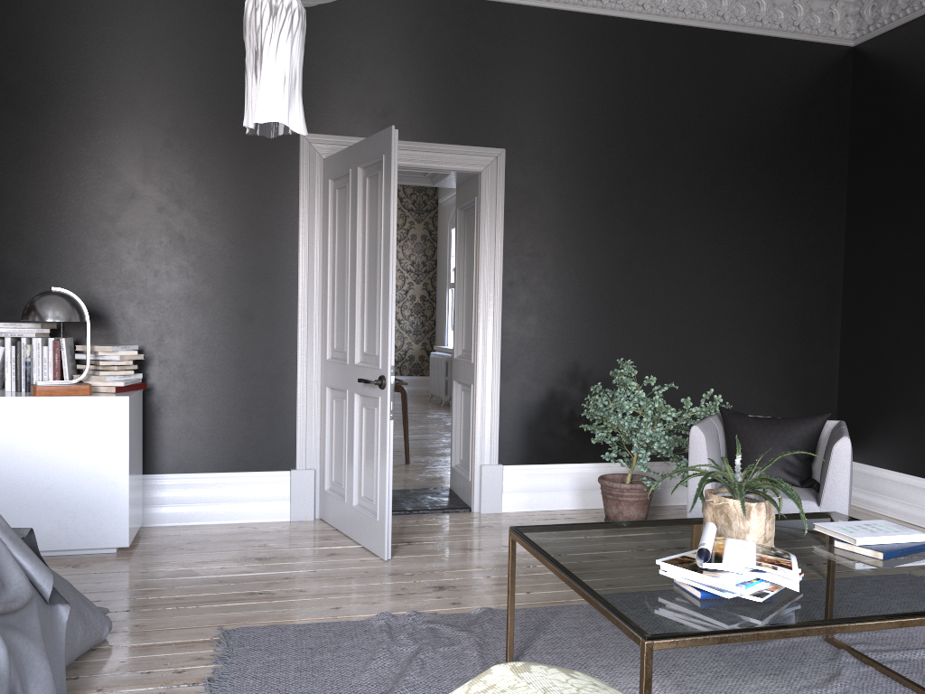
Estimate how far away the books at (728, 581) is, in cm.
234.8
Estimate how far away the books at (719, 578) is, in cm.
235.0
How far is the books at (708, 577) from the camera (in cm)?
234.8
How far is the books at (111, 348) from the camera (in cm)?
472.5
